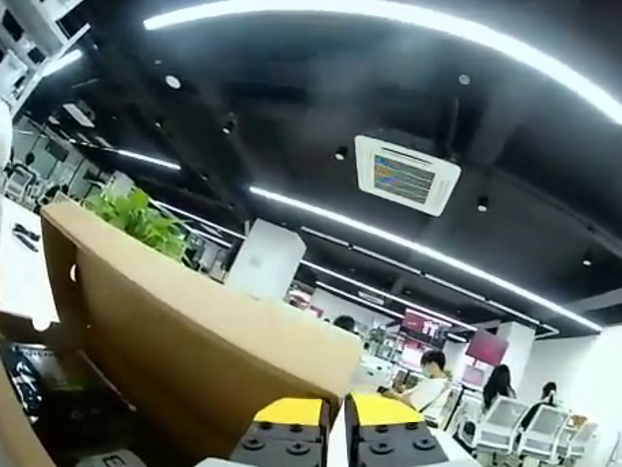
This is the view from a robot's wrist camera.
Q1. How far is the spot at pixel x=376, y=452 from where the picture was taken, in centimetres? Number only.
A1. 6.0

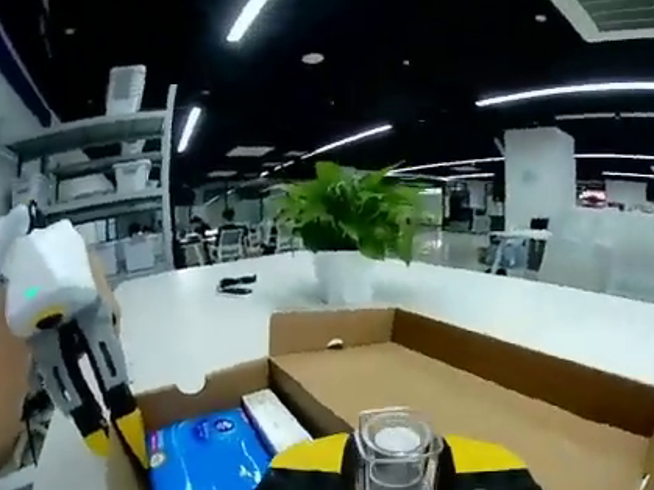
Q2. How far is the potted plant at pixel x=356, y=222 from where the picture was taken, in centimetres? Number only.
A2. 71.5

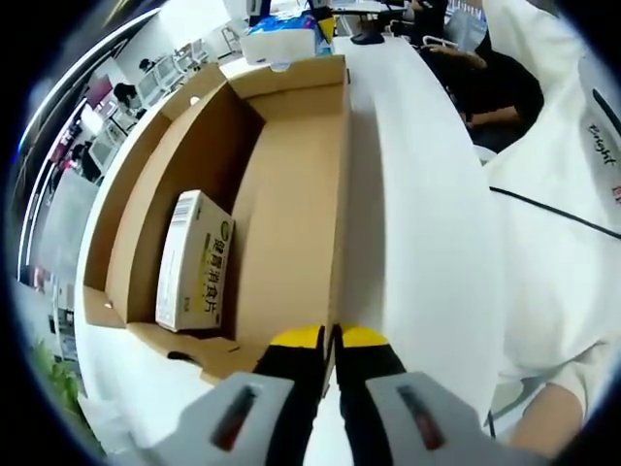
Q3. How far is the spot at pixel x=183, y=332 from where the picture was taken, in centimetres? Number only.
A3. 12.4

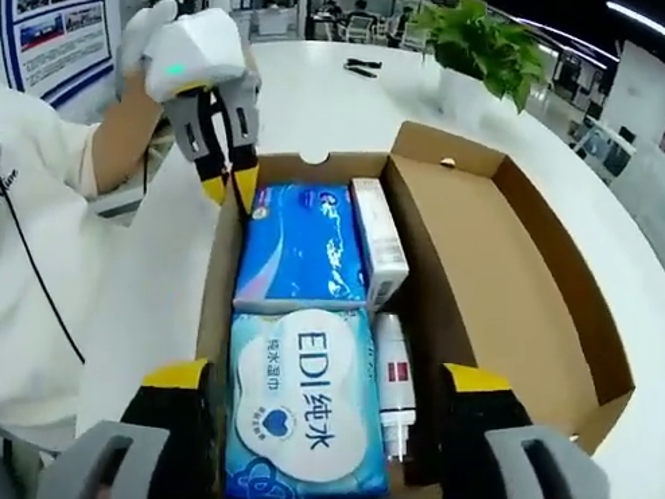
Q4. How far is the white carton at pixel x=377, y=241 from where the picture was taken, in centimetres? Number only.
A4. 22.6

